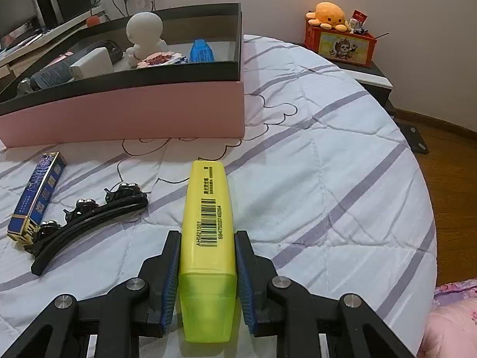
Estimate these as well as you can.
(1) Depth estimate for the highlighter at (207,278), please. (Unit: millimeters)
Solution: about 91 millimeters
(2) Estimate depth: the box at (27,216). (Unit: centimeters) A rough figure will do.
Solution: about 13 centimeters
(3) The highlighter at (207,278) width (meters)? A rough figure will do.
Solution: about 0.02 meters
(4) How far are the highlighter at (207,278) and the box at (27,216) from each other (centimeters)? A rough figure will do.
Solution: about 13 centimeters
